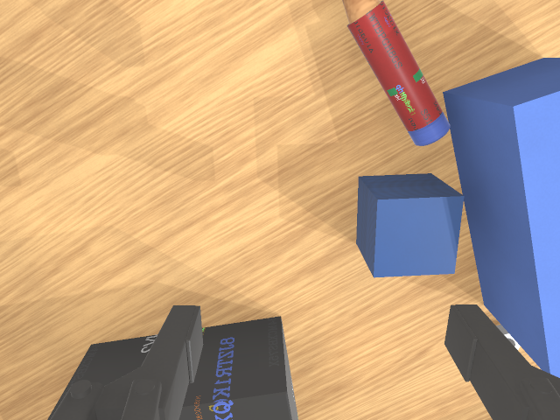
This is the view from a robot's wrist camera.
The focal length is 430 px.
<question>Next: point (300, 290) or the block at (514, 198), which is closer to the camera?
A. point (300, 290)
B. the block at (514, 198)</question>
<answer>B. the block at (514, 198)</answer>
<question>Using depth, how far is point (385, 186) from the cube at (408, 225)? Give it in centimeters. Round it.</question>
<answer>2 centimeters</answer>
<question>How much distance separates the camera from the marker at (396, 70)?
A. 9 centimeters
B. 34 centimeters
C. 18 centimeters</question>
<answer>C. 18 centimeters</answer>
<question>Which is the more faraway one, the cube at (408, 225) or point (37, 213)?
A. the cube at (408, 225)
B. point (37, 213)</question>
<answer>B. point (37, 213)</answer>
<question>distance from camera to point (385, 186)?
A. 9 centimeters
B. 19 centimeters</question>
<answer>B. 19 centimeters</answer>
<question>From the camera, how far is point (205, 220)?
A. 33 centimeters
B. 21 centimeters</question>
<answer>B. 21 centimeters</answer>
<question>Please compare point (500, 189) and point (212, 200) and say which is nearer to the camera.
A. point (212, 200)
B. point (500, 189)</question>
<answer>B. point (500, 189)</answer>
